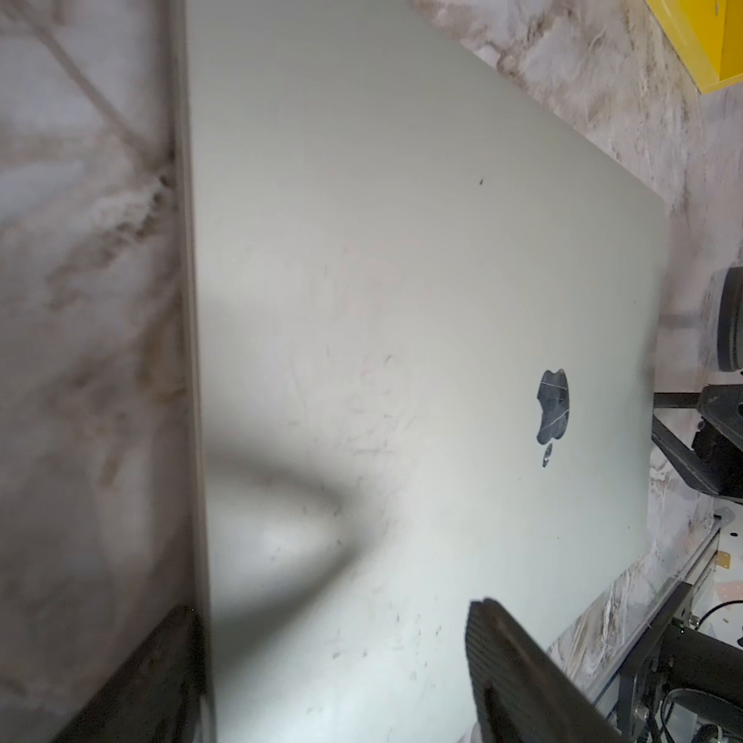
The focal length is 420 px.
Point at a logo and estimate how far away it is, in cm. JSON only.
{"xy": [551, 393], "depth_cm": 17.2}
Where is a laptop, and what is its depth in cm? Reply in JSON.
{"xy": [427, 251], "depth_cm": 11.8}
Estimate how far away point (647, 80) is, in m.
0.249
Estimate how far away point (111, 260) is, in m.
0.075
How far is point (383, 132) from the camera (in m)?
0.105
